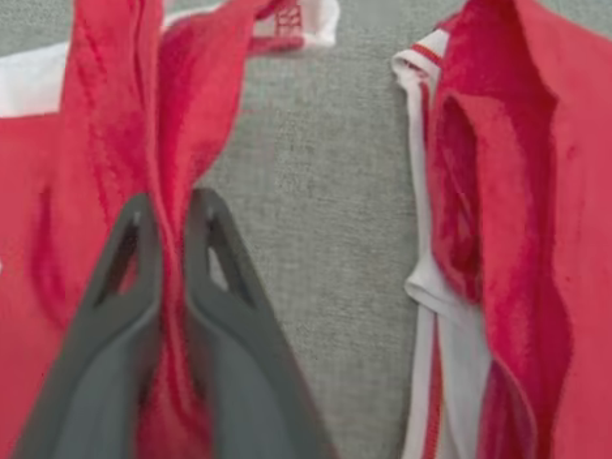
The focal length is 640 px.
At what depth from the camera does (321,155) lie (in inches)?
8.05

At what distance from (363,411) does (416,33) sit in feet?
0.433

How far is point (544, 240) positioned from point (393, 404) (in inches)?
2.17

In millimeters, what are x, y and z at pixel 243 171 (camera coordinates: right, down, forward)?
(-18, -17, 195)

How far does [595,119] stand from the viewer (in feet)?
0.586

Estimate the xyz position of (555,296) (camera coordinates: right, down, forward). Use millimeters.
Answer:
(50, 13, 150)

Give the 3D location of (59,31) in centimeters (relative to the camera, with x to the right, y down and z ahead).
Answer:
(-8.2, -6.7, 20.3)

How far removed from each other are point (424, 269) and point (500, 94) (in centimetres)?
5.1

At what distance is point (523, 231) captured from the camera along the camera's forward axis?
161 mm

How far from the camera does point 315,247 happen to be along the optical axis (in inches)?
7.49

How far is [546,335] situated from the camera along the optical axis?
150 mm

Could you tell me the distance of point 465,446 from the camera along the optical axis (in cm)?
16.3

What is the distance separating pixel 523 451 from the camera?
0.146 metres

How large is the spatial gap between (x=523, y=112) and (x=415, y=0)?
3.45 inches

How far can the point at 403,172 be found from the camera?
0.209m

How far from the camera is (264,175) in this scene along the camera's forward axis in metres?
0.196
